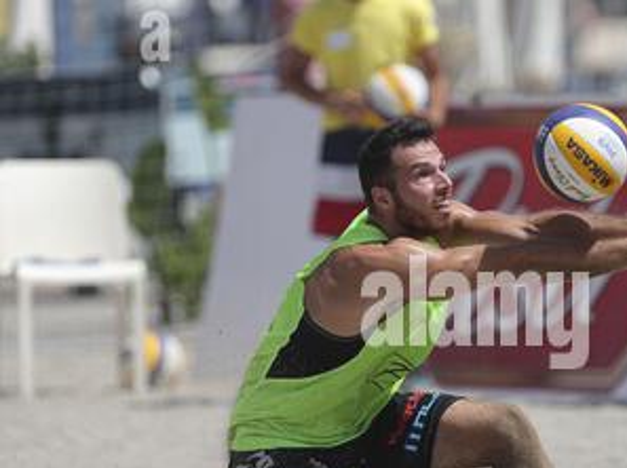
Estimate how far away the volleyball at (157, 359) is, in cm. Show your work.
Edge pixels: (117, 359), (188, 359)
Real span ≈ 35.5 cm
Apparent span = 188 - 117 = 71 px
Focal length ≈ 3900 px
Distance = focal length · real span / apparent span = 3900 · 35.5 / 71 = 1950.0 cm
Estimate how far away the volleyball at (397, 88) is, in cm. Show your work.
Edge pixels: (365, 91), (429, 91)
Real span ≈ 28.2 cm
Apparent span = 429 - 365 = 64 px
Distance = focal length · real span / apparent span = 3900 · 28.2 / 64 = 1718.4 cm
